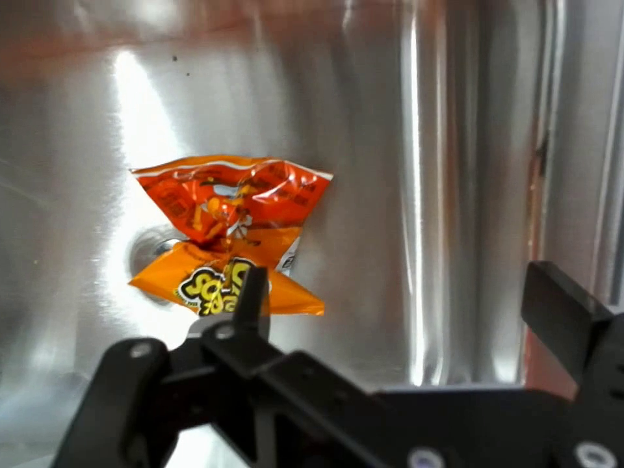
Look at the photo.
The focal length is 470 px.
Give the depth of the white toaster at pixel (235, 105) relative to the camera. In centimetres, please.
not visible
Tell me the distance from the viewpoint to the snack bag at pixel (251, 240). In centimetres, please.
26 cm
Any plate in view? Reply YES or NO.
NO
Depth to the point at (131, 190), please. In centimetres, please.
32 cm
